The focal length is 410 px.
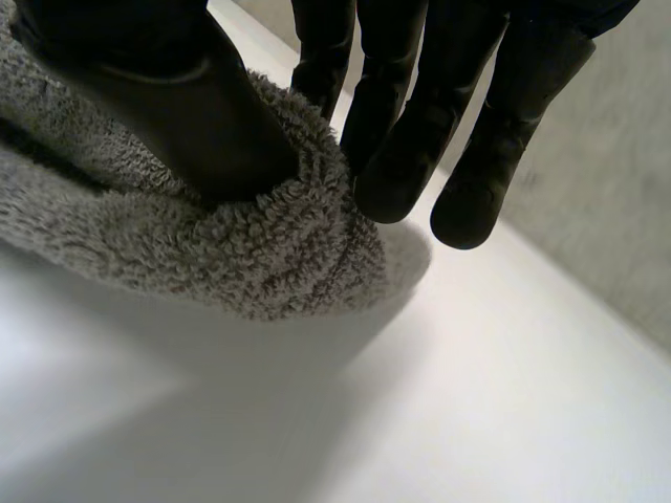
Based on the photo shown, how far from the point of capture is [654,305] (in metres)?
0.545

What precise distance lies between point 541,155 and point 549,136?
2.8 centimetres

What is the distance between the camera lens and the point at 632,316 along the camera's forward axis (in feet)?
1.841

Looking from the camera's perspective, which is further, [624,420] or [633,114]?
[633,114]

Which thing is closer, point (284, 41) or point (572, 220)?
point (572, 220)

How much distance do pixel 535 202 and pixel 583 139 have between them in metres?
0.104

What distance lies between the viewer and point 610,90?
1.777 feet

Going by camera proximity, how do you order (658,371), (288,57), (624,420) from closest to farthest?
(624,420), (658,371), (288,57)

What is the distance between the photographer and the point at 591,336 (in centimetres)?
47.6

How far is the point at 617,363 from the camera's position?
0.458 m

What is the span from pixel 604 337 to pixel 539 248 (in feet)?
0.536

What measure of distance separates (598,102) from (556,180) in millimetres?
113

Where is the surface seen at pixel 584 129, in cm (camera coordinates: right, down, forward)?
(34.8, -16.3, 56.4)

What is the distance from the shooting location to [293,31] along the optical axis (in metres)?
0.814

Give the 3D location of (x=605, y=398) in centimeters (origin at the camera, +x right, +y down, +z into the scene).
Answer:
(26.1, 14.4, 39.0)

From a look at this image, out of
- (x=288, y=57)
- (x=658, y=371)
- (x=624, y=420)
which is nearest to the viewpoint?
(x=624, y=420)

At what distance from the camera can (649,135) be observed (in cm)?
52.5

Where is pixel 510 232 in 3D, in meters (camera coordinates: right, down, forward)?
(0.267, -0.024, 0.618)

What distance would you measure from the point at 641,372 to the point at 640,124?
312 mm

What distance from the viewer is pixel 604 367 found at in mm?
437

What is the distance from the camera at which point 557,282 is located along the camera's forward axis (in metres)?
0.551

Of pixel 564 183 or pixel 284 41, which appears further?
pixel 284 41

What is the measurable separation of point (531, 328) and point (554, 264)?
23.2 cm
